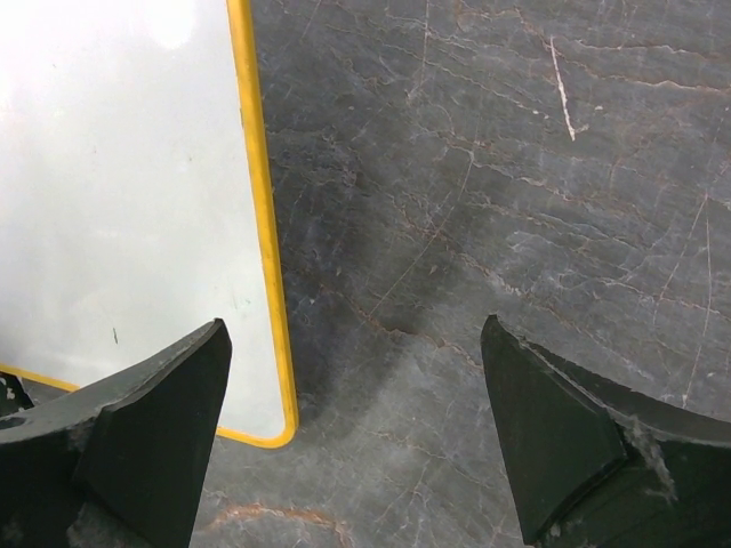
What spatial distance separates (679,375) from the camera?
0.250 metres

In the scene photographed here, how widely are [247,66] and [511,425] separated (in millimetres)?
135

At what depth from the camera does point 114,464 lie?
0.259 feet

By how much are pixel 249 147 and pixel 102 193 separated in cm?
9.4

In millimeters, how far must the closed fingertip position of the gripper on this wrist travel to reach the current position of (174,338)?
136

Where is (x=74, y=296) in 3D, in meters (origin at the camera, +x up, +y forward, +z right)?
(-0.012, 0.264, -0.157)

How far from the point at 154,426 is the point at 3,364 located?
0.306 metres

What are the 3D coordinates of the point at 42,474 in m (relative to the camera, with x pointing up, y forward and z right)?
(-0.025, 0.061, -0.041)

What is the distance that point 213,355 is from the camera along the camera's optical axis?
12.9 cm

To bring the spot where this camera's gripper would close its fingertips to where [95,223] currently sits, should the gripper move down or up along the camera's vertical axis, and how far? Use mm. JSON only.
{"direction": "up", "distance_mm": 42}

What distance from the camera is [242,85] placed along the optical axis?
16.4 cm

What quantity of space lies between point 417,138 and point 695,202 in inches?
6.19

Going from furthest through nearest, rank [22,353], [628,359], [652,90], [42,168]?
[22,353] → [652,90] → [628,359] → [42,168]

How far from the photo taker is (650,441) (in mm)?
63

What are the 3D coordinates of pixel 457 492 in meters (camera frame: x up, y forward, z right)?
(-0.117, 0.264, 0.049)

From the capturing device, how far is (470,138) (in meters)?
0.300

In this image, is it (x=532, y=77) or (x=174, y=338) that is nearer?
(x=174, y=338)

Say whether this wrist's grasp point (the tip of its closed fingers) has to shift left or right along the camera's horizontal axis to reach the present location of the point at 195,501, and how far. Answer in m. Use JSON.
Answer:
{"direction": "left", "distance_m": 0.038}

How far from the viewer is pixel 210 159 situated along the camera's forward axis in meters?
0.194

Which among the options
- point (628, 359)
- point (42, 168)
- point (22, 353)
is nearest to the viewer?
point (42, 168)

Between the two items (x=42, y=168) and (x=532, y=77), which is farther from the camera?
(x=532, y=77)

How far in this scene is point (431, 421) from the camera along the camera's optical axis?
274mm

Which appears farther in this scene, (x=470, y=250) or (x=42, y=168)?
(x=470, y=250)

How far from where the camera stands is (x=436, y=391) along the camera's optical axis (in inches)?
10.89

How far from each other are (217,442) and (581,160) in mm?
273

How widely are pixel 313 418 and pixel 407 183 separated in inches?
6.00

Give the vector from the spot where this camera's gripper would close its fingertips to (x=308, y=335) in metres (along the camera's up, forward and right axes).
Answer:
(-0.020, 0.151, -0.031)
